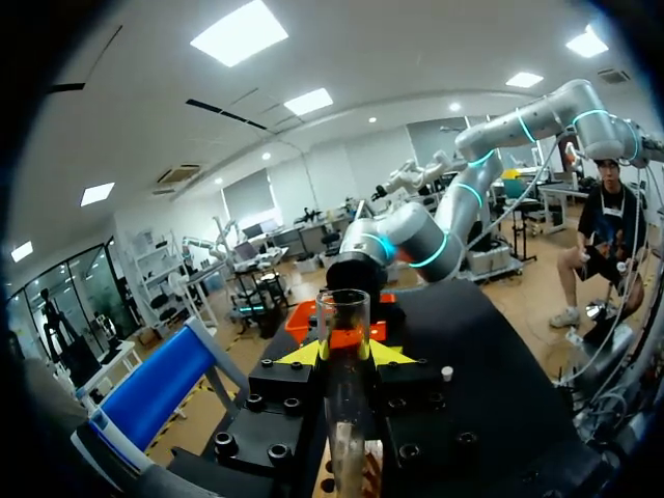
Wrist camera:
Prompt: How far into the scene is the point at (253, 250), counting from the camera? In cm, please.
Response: ~234.3 centimeters

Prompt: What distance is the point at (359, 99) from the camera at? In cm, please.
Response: ~278.6 centimeters

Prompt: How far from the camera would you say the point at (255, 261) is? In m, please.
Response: ~2.012 meters

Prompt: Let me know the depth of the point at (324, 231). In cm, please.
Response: ~402.2 centimeters

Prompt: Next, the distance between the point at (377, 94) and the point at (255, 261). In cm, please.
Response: ~302.2 centimeters

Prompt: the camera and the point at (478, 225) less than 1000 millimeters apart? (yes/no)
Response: no

